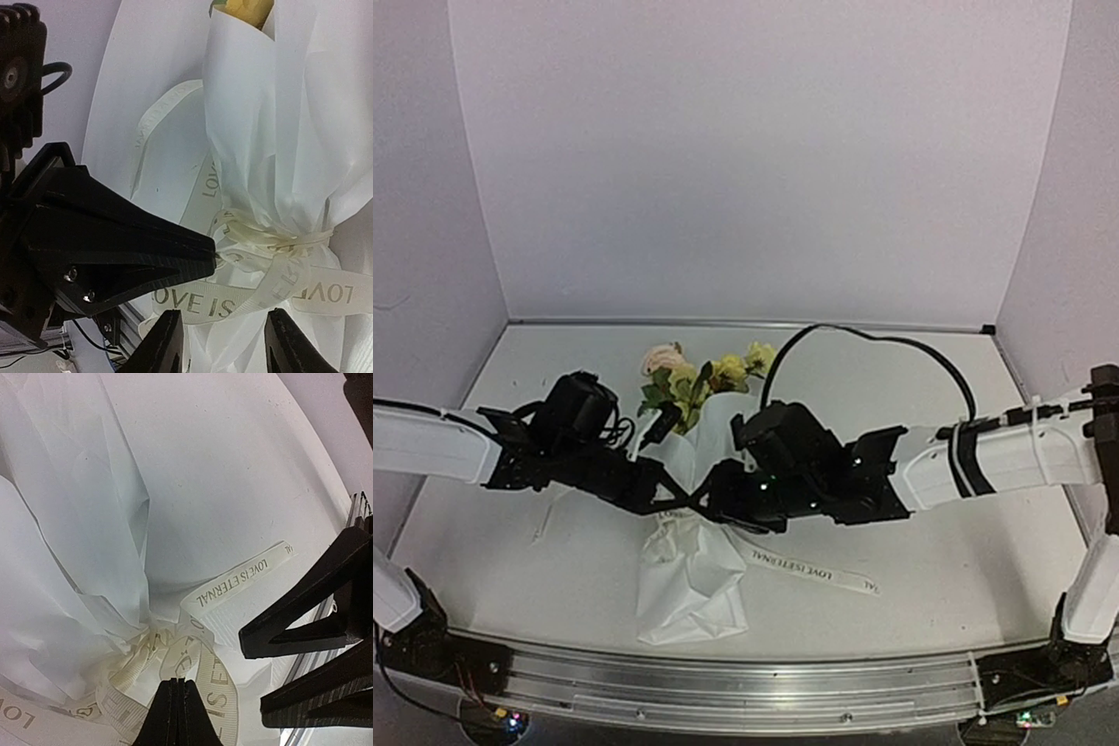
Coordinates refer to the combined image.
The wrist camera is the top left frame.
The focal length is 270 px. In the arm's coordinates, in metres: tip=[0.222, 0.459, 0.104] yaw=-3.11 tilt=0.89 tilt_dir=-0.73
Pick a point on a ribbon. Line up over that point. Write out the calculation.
Ribbon: pixel (353, 295)
Going straight down, the gripper lands at: (260, 306)
Offset right in the image ≈ 0.029 m
Offset up in the image ≈ -0.005 m (measured parallel to the ground, though from here the point appears above the landing spot)
Image right, in the arm's axes = (cos(yaw), sin(yaw)) = (cos(-3.11), sin(-3.11)) = (-1.000, -0.032)
Image up, in the arm's axes = (-sin(yaw), cos(yaw)) = (0.032, -1.000)
Move = offset right × image right + offset up × image up = 0.029 × (-1.000, -0.032) + (-0.005) × (0.032, -1.000) = (-0.029, 0.004) m
Goal = tip + move = (0.222, 0.459) + (-0.029, 0.004) = (0.193, 0.463) m
Length of the move = √((-0.029)² + 0.004²) = 0.029 m
Lined up to begin with (within 0.02 m)? 0.029 ≥ 0.02, so no
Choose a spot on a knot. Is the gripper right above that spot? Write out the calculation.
Knot: pixel (275, 240)
Going straight down, the gripper lands at: (260, 306)
Offset right in the image ≈ -0.004 m
Offset up in the image ≈ 0.028 m
Image right, in the arm's axes = (cos(yaw), sin(yaw)) = (cos(-3.11), sin(-3.11)) = (-1.000, -0.032)
Image up, in the arm's axes = (-sin(yaw), cos(yaw)) = (0.032, -1.000)
Move = offset right × image right + offset up × image up = -0.004 × (-1.000, -0.032) + 0.028 × (0.032, -1.000) = (0.005, -0.028) m
Goal = tip + move = (0.222, 0.459) + (0.005, -0.028) = (0.227, 0.431) m
Length of the move = √(0.005² + (-0.028)²) = 0.028 m
Lined up (within 0.02 m)? 0.028 ≥ 0.02, so no
